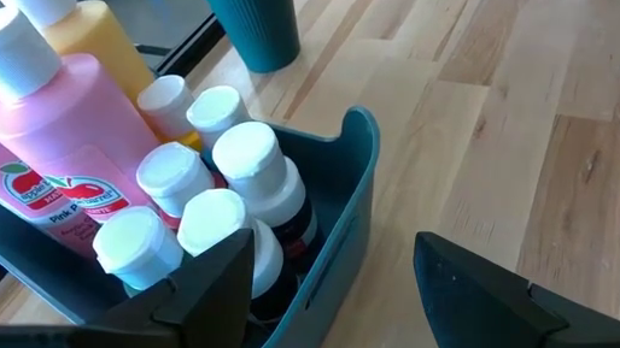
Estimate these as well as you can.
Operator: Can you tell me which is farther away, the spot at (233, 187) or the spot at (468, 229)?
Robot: The spot at (468, 229).
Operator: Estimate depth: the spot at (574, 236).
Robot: 8.1 in.
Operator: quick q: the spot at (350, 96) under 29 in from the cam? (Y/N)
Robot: Y.
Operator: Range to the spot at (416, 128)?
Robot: 11.0 in.
